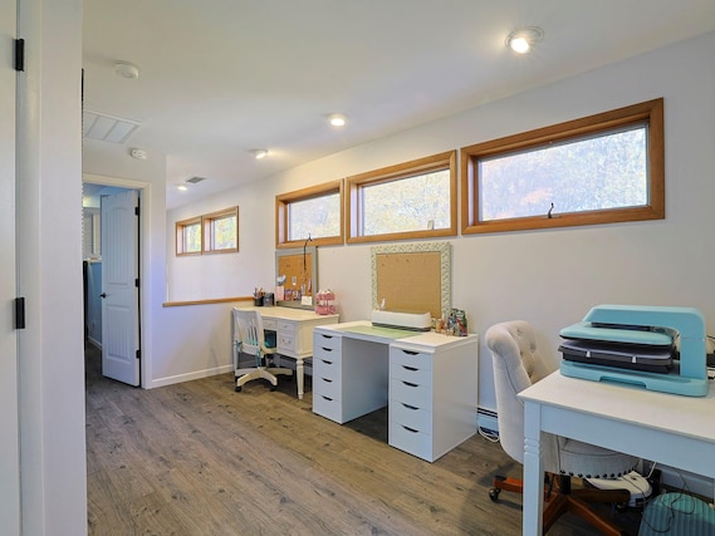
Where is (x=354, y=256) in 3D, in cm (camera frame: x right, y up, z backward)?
(-2, 12, -373)

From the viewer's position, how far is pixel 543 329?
242cm

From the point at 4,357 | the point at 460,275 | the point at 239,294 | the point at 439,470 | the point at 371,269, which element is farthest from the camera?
the point at 239,294

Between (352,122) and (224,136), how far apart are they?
125 centimetres

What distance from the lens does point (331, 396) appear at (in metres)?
3.02

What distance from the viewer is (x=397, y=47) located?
207 cm

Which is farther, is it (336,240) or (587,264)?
(336,240)

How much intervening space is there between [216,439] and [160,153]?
2960 mm

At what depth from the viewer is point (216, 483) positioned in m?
2.15

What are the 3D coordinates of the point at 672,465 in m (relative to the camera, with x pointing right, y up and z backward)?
(0.95, -0.59, -1.06)

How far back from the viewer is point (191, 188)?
5720 millimetres

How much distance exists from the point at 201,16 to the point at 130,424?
2.92 metres

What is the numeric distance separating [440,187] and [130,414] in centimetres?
328

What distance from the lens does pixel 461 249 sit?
2887 mm

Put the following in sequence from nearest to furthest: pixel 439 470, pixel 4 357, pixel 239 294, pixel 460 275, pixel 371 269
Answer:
pixel 4 357
pixel 439 470
pixel 460 275
pixel 371 269
pixel 239 294

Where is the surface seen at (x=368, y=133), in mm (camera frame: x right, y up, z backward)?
(111, 1242, -3377)

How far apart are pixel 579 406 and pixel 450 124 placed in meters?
2.38

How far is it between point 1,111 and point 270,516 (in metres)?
1.96

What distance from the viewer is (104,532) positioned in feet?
5.79

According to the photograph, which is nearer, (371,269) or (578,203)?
(578,203)

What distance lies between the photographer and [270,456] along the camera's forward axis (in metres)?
2.44

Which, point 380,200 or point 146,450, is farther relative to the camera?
point 380,200

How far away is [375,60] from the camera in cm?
222
